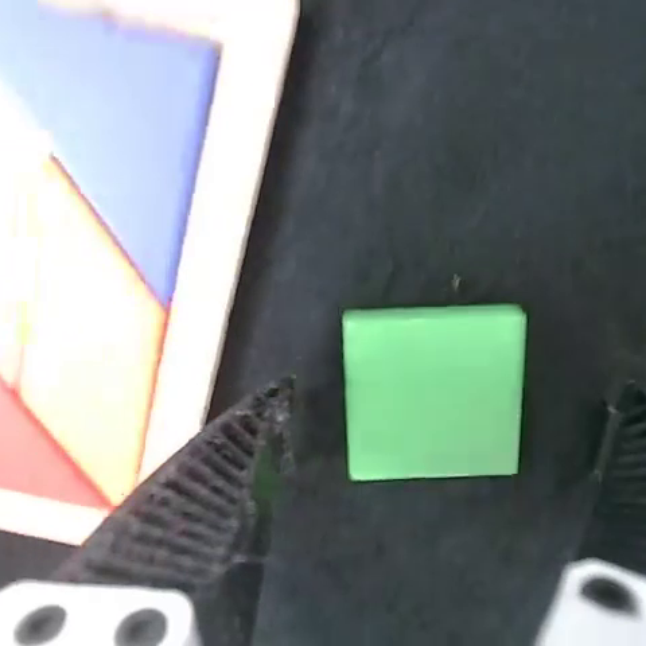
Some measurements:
What depth would a depth sensor at the camera report for the green square?
Answer: 4.9 inches
Looking at the green square, how wide is it?
Answer: 1.4 inches
